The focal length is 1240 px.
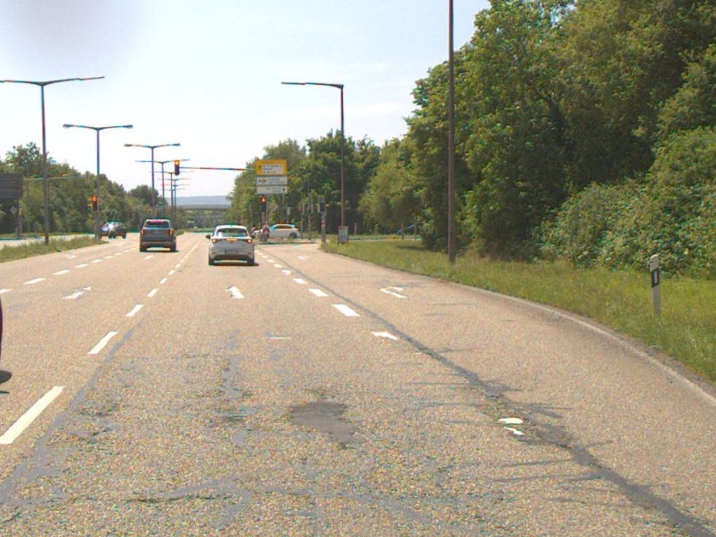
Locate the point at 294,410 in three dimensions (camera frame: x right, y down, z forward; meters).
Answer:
(-0.52, 1.10, 10.16)

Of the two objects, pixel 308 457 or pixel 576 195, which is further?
pixel 576 195

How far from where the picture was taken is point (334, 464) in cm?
794

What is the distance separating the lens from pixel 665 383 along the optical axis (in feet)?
39.3

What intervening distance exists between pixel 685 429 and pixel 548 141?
39.8 metres

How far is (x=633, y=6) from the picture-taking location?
42236mm

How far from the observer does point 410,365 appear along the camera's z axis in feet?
43.4

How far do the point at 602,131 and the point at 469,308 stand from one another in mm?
26662

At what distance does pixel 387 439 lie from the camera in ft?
29.2

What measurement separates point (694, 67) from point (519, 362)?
25.7 metres

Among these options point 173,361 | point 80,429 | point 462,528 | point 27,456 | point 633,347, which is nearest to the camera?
point 462,528

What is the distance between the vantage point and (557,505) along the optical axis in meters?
6.90

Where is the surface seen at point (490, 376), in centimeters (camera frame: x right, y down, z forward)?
(131, 102, 1249)

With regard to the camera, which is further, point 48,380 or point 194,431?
point 48,380

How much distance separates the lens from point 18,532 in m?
6.10

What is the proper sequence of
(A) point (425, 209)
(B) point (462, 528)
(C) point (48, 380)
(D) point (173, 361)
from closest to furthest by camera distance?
1. (B) point (462, 528)
2. (C) point (48, 380)
3. (D) point (173, 361)
4. (A) point (425, 209)

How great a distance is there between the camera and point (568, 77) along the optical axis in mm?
47281

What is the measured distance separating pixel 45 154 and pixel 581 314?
5177cm

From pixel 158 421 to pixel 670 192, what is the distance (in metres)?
25.5

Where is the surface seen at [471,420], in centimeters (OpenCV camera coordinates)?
(86, 111, 961)

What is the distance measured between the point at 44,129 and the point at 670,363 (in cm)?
5842

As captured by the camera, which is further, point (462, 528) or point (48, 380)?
point (48, 380)

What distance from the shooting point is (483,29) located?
50.7 meters
